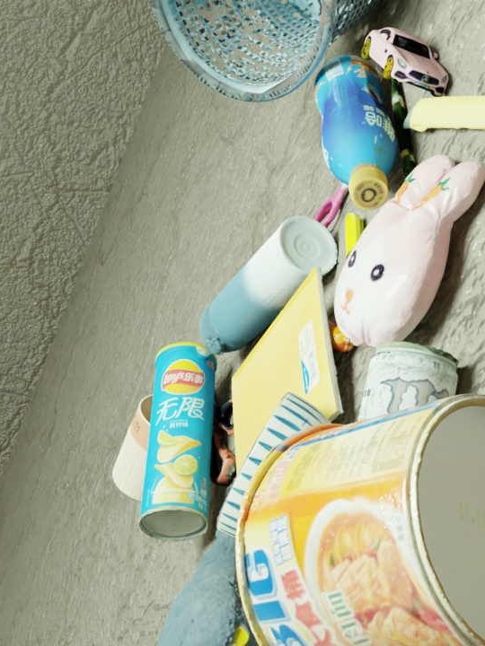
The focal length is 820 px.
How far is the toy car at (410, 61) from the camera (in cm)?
71.2
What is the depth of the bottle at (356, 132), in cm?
72.3
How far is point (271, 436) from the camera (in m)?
0.587
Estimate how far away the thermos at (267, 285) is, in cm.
85.5
